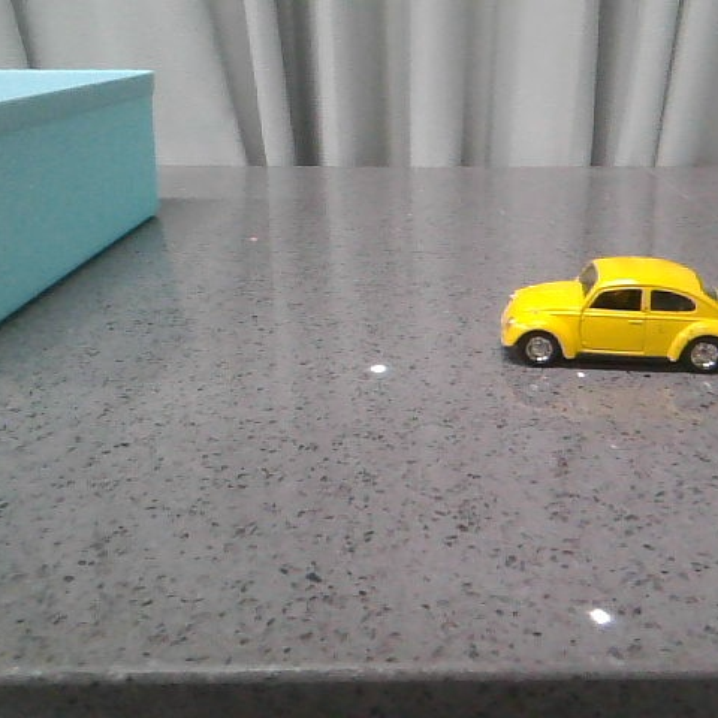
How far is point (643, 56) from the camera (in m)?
0.72
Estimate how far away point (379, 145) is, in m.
0.82
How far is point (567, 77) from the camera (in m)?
0.72
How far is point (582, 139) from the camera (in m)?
0.74
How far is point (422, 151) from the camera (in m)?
0.75
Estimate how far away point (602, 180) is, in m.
0.79
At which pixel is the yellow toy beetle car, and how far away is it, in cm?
(660, 308), 30.4 cm
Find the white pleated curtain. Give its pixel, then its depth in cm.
(241, 83), 79.1 cm
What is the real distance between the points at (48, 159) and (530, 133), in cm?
48.3
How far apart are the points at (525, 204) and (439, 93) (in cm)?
14.4
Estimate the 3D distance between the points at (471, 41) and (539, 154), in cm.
14.8
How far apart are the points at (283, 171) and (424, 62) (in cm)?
18.0
